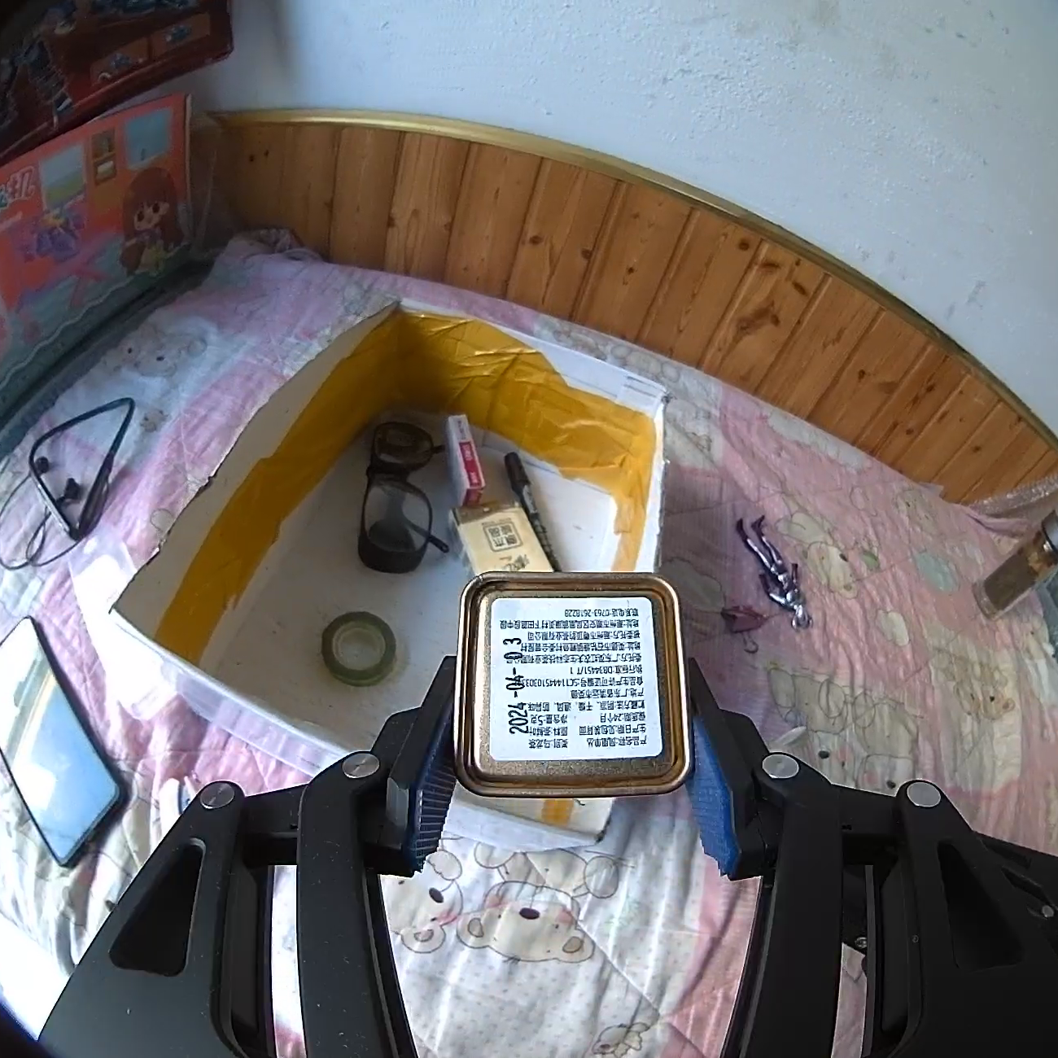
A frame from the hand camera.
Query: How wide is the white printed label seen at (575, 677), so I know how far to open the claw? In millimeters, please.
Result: 33 millimeters.
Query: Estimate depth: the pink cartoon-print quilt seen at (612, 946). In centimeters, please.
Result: 22.0 centimeters.
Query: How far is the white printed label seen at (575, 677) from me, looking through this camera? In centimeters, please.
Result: 9.6 centimeters.
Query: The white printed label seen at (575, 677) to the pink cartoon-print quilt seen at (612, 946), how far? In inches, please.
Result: 9.6 inches.
